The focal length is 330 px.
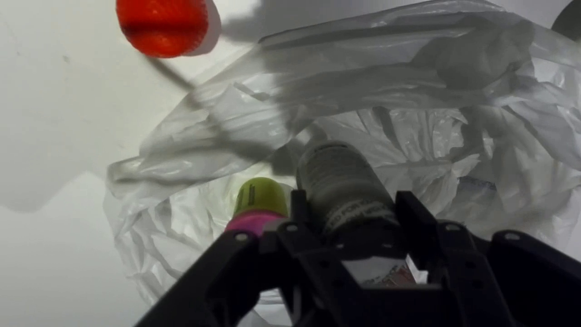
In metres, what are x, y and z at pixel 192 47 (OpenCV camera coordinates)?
(-0.052, -0.062, 0.174)

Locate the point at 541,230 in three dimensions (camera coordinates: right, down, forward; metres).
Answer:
(0.181, 0.047, 0.242)

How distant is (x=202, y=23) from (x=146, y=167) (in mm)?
88

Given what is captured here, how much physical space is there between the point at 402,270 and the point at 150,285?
208mm

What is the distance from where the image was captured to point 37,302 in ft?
1.072

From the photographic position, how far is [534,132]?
19.8cm

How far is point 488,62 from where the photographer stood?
19.6 cm

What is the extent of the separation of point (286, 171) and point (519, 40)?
17.0 cm

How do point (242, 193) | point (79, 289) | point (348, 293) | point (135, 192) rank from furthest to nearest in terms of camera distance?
point (79, 289), point (242, 193), point (135, 192), point (348, 293)

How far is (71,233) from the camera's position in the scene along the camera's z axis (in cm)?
28.3

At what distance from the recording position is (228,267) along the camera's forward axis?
0.332 feet

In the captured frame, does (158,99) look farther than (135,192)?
Yes

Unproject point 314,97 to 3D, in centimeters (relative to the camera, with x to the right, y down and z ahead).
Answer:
(1.3, -3.8, 18.7)

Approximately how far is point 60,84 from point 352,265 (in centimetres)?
21.3

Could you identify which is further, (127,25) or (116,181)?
(116,181)

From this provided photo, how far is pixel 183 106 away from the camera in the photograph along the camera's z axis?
0.219 m

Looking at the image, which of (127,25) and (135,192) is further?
(135,192)

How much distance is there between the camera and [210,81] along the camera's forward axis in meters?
0.215

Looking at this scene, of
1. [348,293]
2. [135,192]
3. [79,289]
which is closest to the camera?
[348,293]

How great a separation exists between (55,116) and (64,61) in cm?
4.1

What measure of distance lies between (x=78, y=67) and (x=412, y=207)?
0.213 meters

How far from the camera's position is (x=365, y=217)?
0.143 m

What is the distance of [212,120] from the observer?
0.194 m
